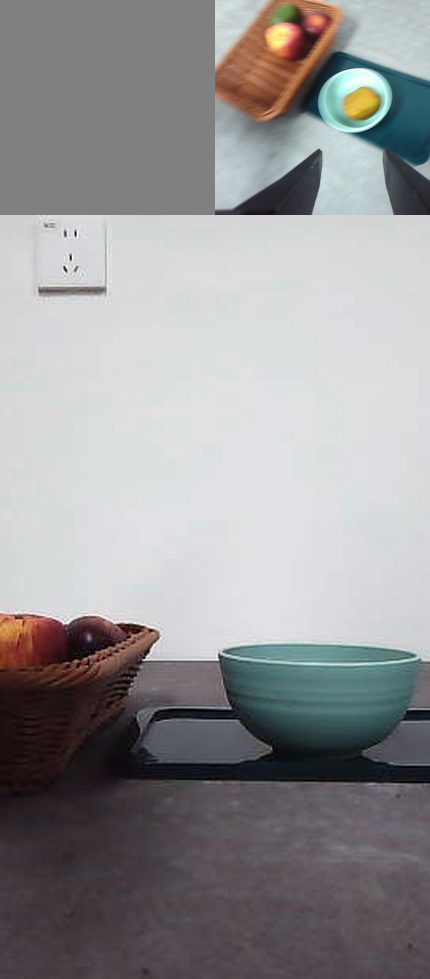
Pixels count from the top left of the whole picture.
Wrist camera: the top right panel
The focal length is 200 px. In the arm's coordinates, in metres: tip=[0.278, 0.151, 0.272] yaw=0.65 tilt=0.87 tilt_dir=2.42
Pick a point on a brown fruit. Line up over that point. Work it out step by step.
Brown fruit: pixel (361, 103)
Spot straight below the gripper: (383, 192)
Error right in the image ≈ -0.025 m
Error up in the image ≈ 0.138 m
Image right, in the arm's axes = (cos(yaw), sin(yaw)) = (cos(0.65), sin(0.65)) = (0.796, 0.605)
Image up, in the arm's axes = (-sin(yaw), cos(yaw)) = (-0.605, 0.796)
Move = error right × image right + error up × image up = -0.025 × (0.796, 0.605) + 0.138 × (-0.605, 0.796) = (-0.103, 0.095) m
Target = tip + move = (0.278, 0.151) + (-0.103, 0.095) = (0.175, 0.246) m
Distance to move = √((-0.103)² + 0.095²) = 0.140 m
Lined up before the move (within 0.02 m)? 0.140 ≥ 0.02, so no
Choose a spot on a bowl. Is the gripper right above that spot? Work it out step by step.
Bowl: pixel (334, 96)
Spot straight below the gripper: (383, 192)
Error right in the image ≈ -0.078 m
Error up in the image ≈ 0.164 m
Image right, in the arm's axes = (cos(yaw), sin(yaw)) = (cos(0.65), sin(0.65)) = (0.796, 0.605)
Image up, in the arm's axes = (-sin(yaw), cos(yaw)) = (-0.605, 0.796)
Move = error right × image right + error up × image up = -0.078 × (0.796, 0.605) + 0.164 × (-0.605, 0.796) = (-0.161, 0.083) m
Target = tip + move = (0.278, 0.151) + (-0.161, 0.083) = (0.117, 0.234) m
Distance to move = √((-0.161)² + 0.083²) = 0.181 m
Lined up (within 0.02 m)? 0.181 ≥ 0.02, so no
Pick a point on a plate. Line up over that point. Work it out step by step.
Plate: pixel (419, 116)
Spot straight below the gripper: (383, 192)
Error right in the image ≈ 0.075 m
Error up in the image ≈ 0.127 m
Image right, in the arm's axes = (cos(yaw), sin(yaw)) = (cos(0.65), sin(0.65)) = (0.796, 0.605)
Image up, in the arm's axes = (-sin(yaw), cos(yaw)) = (-0.605, 0.796)
Move = error right × image right + error up × image up = 0.075 × (0.796, 0.605) + 0.127 × (-0.605, 0.796) = (-0.017, 0.146) m
Target = tip + move = (0.278, 0.151) + (-0.017, 0.146) = (0.261, 0.297) m
Distance to move = √((-0.017)² + 0.146²) = 0.147 m
Lined up before the move (within 0.02 m)? 0.147 ≥ 0.02, so no
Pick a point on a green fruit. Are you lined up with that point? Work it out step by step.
Green fruit: pixel (285, 13)
Spot straight below the gripper: (383, 192)
Error right in the image ≈ -0.182 m
Error up in the image ≈ 0.351 m
Image right, in the arm's axes = (cos(yaw), sin(yaw)) = (cos(0.65), sin(0.65)) = (0.796, 0.605)
Image up, in the arm's axes = (-sin(yaw), cos(yaw)) = (-0.605, 0.796)
Move = error right × image right + error up × image up = -0.182 × (0.796, 0.605) + 0.351 × (-0.605, 0.796) = (-0.357, 0.169) m
Target = tip + move = (0.278, 0.151) + (-0.357, 0.169) = (-0.079, 0.320) m
Distance to move = √((-0.357)² + 0.169²) = 0.395 m
Lined up (within 0.02 m)? 0.395 ≥ 0.02, so no
